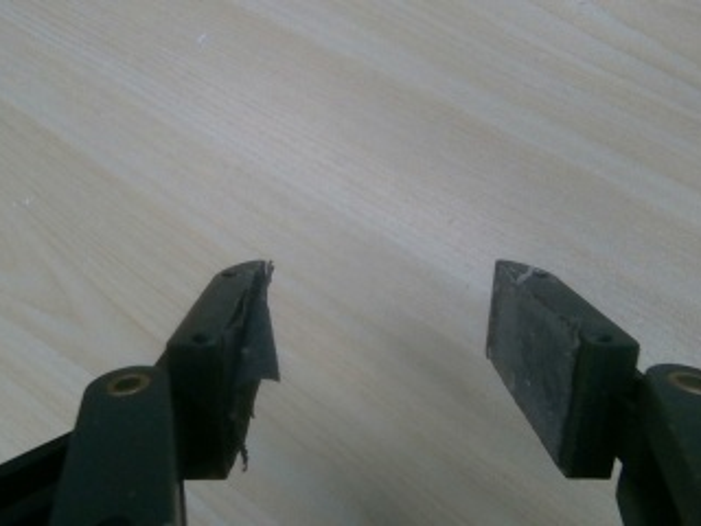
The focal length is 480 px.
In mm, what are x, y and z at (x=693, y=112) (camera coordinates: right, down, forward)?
(110, -48, 155)

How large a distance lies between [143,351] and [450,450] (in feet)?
0.34

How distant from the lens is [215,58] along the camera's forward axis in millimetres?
178

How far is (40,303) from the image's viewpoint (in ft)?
0.54

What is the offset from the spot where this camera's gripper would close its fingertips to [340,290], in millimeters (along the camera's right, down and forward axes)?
(-9, 2, 43)

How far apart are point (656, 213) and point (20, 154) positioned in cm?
22.6

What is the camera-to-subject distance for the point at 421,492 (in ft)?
0.46

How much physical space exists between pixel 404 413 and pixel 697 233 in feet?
0.34

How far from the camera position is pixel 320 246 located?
159 millimetres

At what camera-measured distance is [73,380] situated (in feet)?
0.52

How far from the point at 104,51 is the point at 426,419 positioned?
0.600ft

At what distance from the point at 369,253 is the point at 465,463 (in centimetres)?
7.0

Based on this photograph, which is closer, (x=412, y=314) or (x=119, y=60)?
(x=412, y=314)

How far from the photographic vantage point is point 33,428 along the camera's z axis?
0.514 feet

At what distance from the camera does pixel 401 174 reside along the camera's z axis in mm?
161

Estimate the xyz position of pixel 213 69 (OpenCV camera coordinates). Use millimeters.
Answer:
(-52, -73, 177)

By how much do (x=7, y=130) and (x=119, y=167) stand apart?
5.3 cm

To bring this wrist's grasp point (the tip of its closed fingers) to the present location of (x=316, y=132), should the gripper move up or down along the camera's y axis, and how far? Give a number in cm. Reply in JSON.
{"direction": "up", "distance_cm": 5.2}

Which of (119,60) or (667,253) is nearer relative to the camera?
(667,253)

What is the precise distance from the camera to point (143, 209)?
0.554 feet

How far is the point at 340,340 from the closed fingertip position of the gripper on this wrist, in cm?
4.4

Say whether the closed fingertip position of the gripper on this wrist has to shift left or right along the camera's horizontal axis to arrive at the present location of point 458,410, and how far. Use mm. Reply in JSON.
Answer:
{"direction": "right", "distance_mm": 27}

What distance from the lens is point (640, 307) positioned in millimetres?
145

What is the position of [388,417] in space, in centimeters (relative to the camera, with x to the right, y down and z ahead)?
(1.2, 4.7, 14.6)
